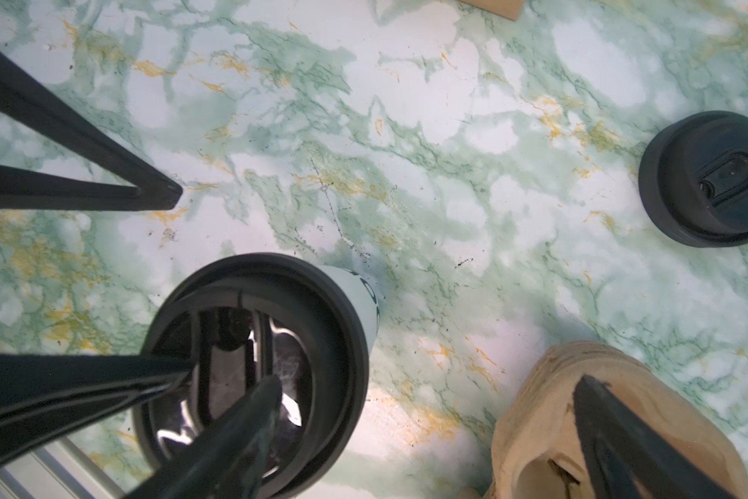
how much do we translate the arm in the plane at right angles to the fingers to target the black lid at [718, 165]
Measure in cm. right 20.1; up 2.9
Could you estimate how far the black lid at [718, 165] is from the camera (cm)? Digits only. 20.4
